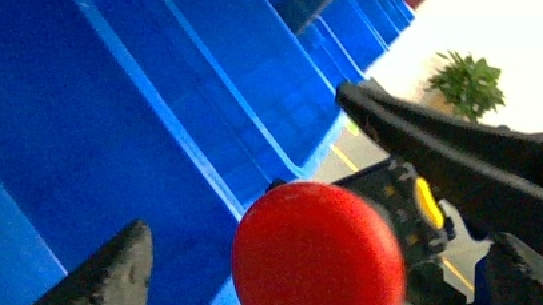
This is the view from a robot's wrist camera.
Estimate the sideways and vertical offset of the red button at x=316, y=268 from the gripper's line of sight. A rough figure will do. For a straight-on approach to the red button at x=316, y=268, shift the end effector 3 mm right and 21 mm down.
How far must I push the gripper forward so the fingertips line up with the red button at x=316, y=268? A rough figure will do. For the fingertips to be even with the red button at x=316, y=268, the arm must advance 13 mm.
